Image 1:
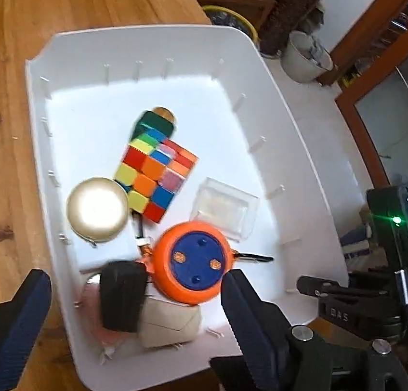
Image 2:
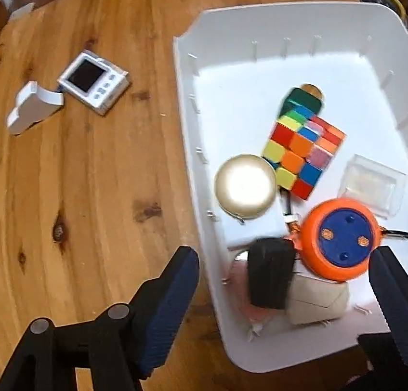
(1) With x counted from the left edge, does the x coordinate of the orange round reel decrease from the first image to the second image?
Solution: No
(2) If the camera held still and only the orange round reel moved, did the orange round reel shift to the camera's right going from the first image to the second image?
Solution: Yes
